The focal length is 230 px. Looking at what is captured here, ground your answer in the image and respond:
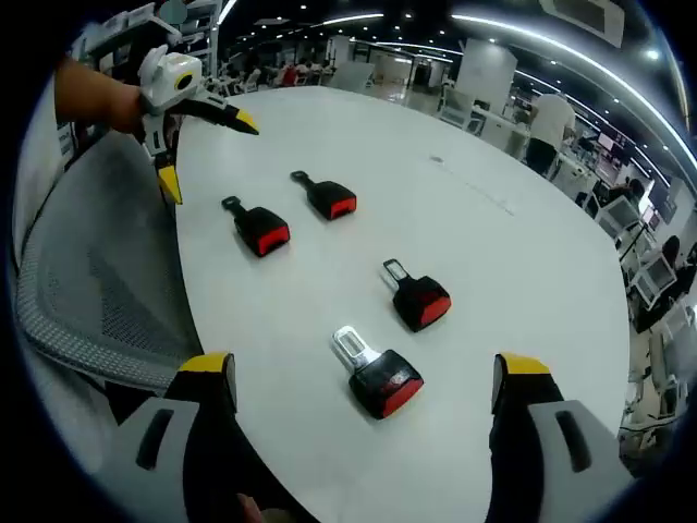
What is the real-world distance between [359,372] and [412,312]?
85 millimetres

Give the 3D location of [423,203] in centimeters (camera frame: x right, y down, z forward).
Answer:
(13.4, -11.5, 42.8)

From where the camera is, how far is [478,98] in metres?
3.385

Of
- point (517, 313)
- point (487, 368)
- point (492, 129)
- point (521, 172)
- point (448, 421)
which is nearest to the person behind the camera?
point (448, 421)

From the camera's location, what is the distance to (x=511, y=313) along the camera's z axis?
271mm

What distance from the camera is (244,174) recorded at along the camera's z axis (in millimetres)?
408

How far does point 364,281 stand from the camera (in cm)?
27.3

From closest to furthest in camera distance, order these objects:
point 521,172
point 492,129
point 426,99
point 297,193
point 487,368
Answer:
point 487,368 → point 297,193 → point 521,172 → point 492,129 → point 426,99

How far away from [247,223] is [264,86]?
5100mm

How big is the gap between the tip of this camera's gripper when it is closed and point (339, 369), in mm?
82

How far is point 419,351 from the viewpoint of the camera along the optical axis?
0.220 meters

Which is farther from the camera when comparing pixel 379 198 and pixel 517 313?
pixel 379 198

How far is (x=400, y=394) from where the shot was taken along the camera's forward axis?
0.543ft

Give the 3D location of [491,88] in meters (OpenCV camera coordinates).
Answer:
(2.814, -3.557, 3.102)

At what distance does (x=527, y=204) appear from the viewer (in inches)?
23.06

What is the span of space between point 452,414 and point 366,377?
100 millimetres

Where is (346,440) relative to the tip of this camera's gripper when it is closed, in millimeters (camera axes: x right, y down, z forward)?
(-11, 88, 26)

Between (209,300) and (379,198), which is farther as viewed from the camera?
(379,198)

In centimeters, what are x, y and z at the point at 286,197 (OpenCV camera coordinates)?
(-11.5, -10.9, 37.2)

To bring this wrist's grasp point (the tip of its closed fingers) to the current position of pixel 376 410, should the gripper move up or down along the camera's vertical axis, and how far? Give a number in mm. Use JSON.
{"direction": "down", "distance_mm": 60}

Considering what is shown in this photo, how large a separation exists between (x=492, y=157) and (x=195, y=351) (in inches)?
44.94

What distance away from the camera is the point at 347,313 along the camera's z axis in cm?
24.0

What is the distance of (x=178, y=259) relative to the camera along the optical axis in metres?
0.250

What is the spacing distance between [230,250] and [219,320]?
10.6cm

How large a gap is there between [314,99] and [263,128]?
1.890 feet

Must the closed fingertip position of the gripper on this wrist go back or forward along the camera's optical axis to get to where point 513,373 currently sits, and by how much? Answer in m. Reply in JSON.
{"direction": "back", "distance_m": 0.052}

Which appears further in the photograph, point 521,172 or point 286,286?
point 521,172
